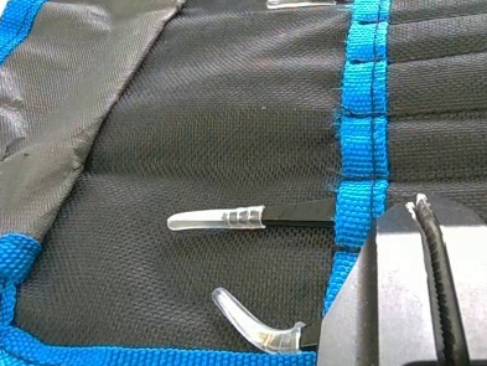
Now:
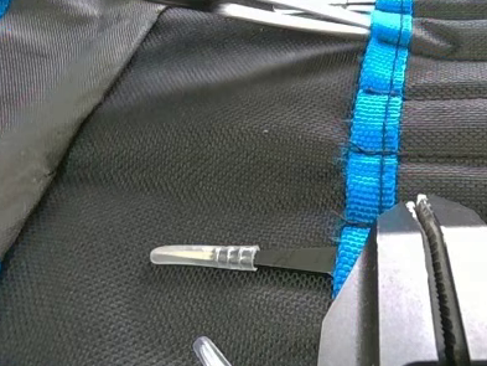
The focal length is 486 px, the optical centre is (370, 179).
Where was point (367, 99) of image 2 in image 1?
[354, 68]
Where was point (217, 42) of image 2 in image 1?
[218, 35]
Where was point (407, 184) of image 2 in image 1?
[396, 138]
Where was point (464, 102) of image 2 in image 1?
[444, 59]
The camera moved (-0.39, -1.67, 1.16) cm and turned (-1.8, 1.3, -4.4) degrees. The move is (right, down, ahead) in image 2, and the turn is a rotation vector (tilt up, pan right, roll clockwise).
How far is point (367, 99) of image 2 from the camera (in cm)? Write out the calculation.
In image 1: (354, 68)
Lens distortion: small
With the camera's turn undone = (354, 68) rotated by (1.8, -1.3, 4.4) degrees = (352, 50)
Shift in y = 50 - 99 = -49 px
Pixels from centre = 50 - 179 = -129 px
Depth = (focal length · move down - pixels from centre · move ahead) / shift = (486 · (-1.67) - (-129) · 1.16) / (-49) = (-811.62 - (-149.64)) / (-49) = -661.98 / (-49) = 13.5 cm
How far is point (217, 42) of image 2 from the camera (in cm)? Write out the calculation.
In image 1: (218, 35)
Lens distortion: small
With the camera's turn undone = (218, 35) rotated by (1.8, -1.3, 4.4) degrees = (217, 5)
Shift in y = 5 - 42 = -37 px
Pixels from centre = 5 - 179 = -174 px
Depth = (focal length · move down - pixels from centre · move ahead) / shift = (486 · (-1.67) - (-174) · 1.16) / (-37) = (-811.62 - (-201.84)) / (-37) = -609.78 / (-37) = 16.5 cm
